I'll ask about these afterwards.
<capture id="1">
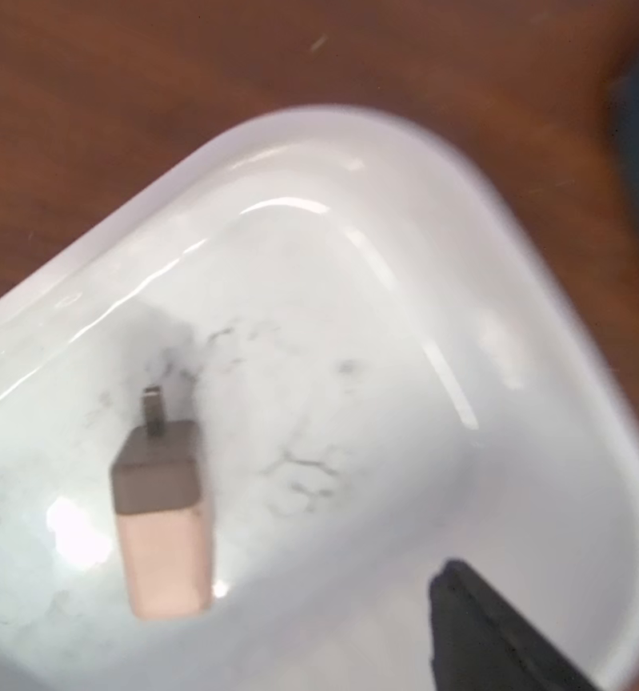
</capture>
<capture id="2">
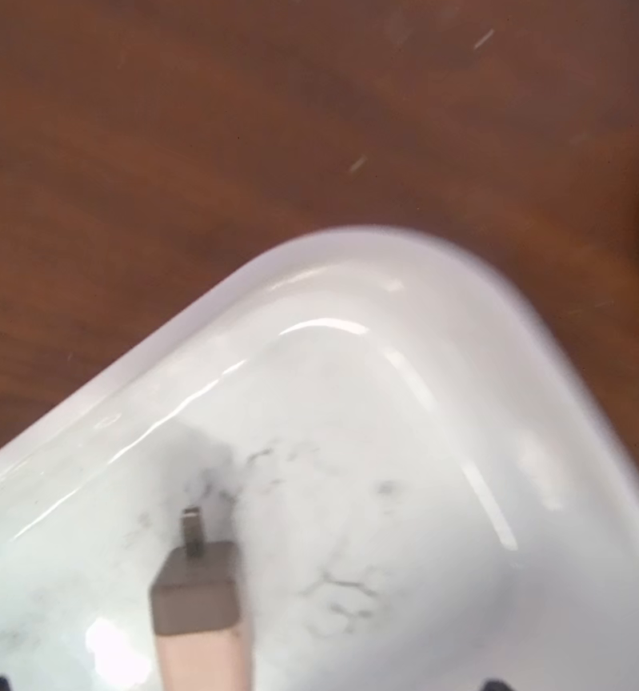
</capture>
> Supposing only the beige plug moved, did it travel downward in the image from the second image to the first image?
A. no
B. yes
A
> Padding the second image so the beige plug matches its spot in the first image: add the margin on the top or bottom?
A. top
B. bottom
B
